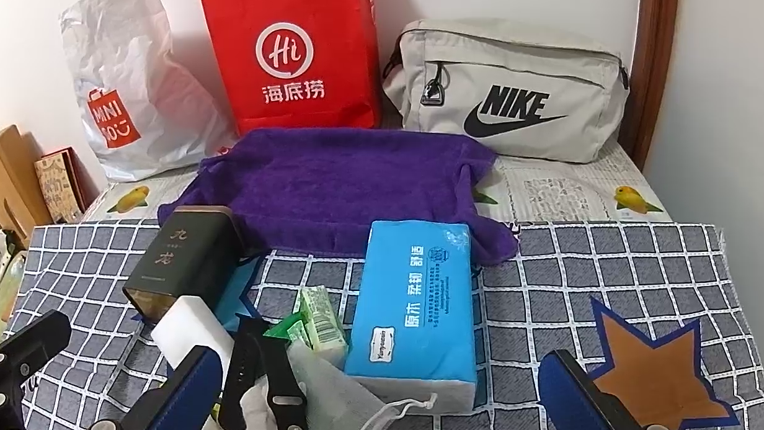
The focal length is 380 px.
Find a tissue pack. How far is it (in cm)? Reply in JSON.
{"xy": [410, 335], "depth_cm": 25.2}
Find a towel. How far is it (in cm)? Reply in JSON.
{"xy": [310, 190], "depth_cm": 47.7}
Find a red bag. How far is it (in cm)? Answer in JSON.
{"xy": [294, 33], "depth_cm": 45.7}
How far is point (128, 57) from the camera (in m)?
0.403
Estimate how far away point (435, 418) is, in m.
0.260
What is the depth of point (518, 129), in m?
0.480
